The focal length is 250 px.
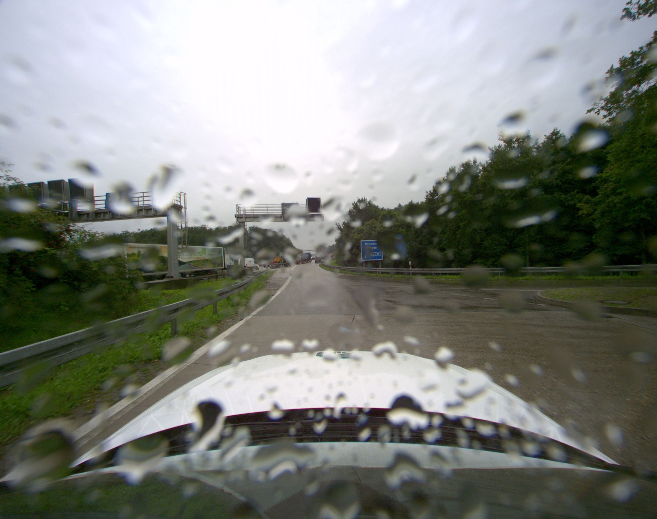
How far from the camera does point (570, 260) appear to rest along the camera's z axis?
23651mm

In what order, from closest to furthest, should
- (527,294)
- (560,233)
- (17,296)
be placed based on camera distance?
(17,296), (527,294), (560,233)

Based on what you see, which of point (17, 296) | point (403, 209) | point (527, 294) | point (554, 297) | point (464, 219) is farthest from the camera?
point (403, 209)

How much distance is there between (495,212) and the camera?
89.0 feet

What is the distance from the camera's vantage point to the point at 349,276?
2803 cm

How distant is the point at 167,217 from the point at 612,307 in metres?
22.9

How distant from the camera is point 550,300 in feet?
25.6

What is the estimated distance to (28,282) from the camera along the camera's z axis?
4.83m

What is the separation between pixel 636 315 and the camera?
598 cm

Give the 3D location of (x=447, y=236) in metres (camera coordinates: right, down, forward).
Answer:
(15.51, -2.86, 33.27)

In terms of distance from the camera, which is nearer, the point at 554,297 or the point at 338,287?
the point at 554,297

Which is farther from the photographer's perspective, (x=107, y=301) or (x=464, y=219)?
(x=464, y=219)

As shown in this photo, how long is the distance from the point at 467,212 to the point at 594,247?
11.3 m

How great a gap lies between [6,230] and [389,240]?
99.6 ft

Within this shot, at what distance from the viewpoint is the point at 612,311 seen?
6471 millimetres

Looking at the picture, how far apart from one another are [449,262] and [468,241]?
932cm

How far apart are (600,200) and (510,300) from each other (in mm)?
18667

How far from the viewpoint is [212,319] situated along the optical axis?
631 cm

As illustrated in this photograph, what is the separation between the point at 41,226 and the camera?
19.2 feet

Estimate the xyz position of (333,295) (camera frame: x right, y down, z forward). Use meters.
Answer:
(0.02, 1.59, 10.44)

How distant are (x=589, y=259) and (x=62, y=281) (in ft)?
111

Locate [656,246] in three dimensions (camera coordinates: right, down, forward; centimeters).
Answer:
(2758, -94, 2097)

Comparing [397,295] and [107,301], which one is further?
[397,295]
